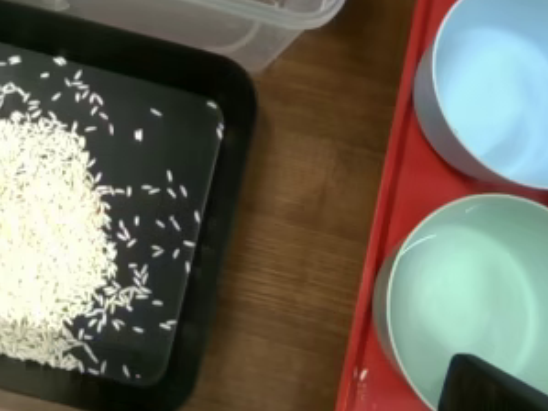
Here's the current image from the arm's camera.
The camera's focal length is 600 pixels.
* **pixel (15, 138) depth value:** 31.2 centimetres
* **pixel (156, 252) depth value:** 32.6 centimetres
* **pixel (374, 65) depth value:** 37.8 centimetres
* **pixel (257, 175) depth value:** 35.0 centimetres
